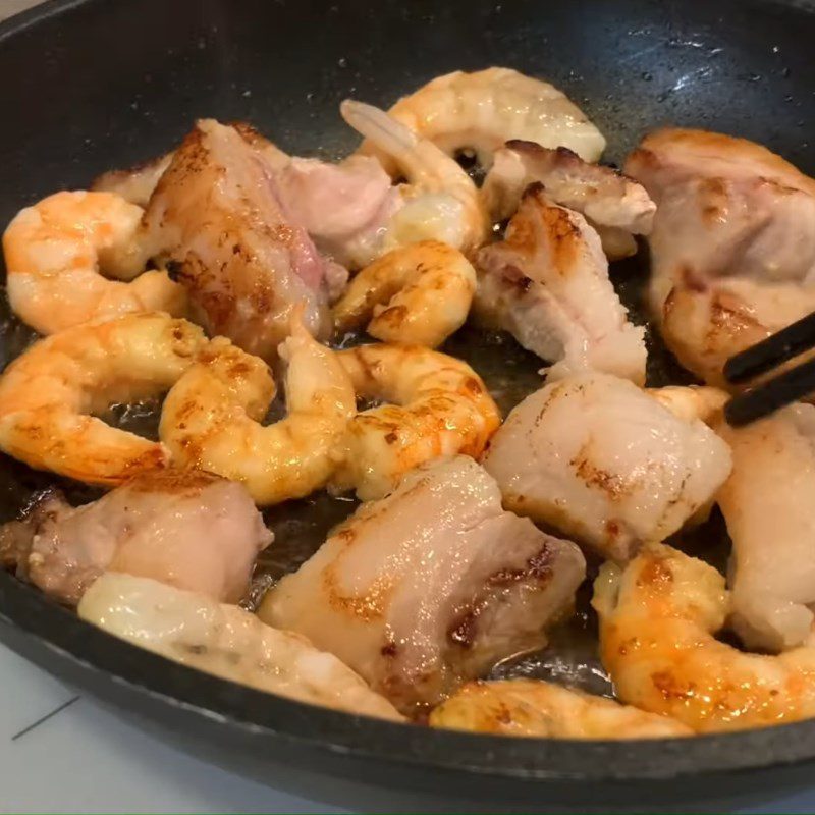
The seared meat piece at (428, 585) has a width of 0.043 m.
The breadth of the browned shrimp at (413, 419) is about 0.039 m.
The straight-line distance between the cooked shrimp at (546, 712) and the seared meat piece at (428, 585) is 0.038 m.
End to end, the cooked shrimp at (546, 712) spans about 0.047 m.
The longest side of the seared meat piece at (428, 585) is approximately 0.065 m.
